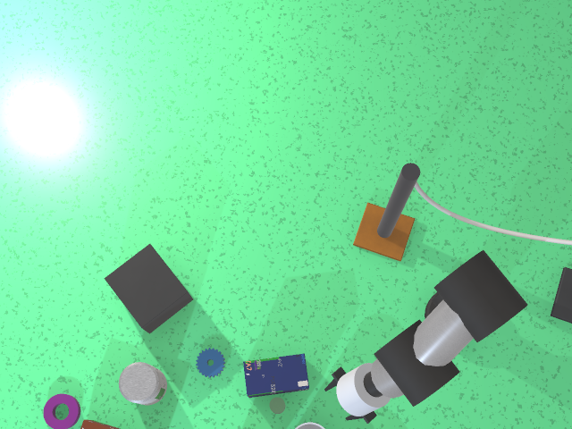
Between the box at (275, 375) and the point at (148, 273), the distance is 0.3 m.
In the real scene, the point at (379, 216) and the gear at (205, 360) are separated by 0.5 m, point to point.
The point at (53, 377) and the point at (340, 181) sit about 0.7 m from each other.
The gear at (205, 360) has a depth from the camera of 1.6 m.
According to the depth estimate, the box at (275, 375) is 1.5 m from the camera.
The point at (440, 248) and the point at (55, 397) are 0.8 m apart.
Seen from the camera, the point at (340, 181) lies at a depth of 1.7 m.
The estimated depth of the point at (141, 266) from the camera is 1.6 m.
